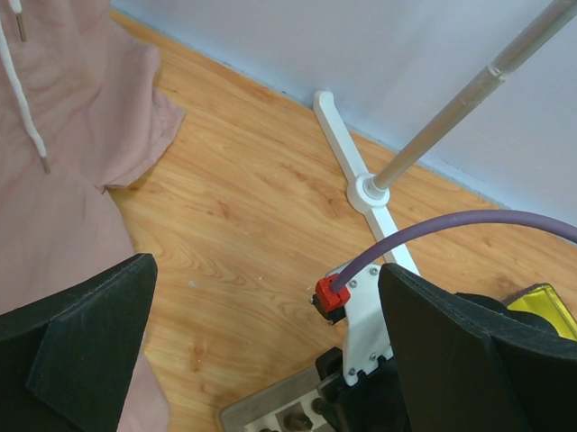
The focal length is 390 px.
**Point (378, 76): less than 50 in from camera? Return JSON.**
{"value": true}

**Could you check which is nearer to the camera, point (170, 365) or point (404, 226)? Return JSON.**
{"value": "point (170, 365)"}

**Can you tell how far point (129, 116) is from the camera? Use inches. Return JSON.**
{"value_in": 18.0}

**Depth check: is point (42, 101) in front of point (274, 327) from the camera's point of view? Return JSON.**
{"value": true}

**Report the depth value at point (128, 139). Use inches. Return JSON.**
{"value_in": 17.1}

